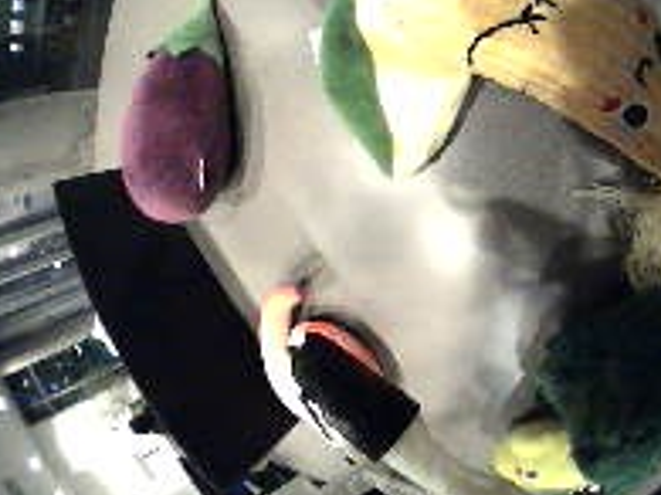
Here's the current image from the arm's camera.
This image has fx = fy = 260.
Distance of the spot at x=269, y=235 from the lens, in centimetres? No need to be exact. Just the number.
21
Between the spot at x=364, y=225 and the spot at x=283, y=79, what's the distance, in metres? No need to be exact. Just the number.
0.11
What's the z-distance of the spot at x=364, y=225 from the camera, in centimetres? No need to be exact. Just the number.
16
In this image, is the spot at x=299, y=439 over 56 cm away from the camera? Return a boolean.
False
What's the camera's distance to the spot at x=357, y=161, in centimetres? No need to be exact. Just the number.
14
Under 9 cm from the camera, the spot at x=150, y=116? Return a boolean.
False
